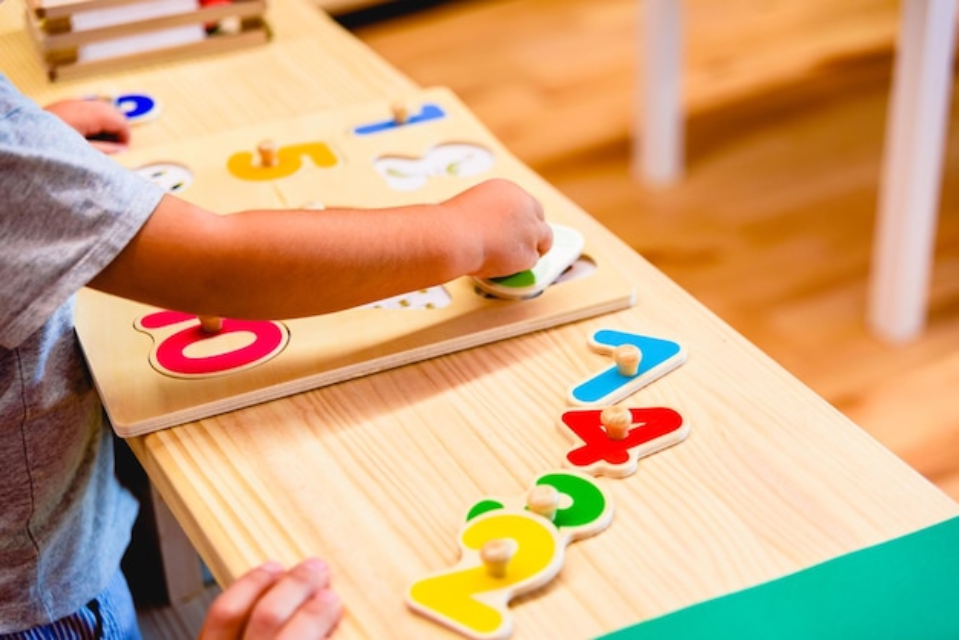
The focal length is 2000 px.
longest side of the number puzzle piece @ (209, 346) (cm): 8.1
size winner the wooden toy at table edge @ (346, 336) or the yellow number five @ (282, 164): wooden toy at table edge
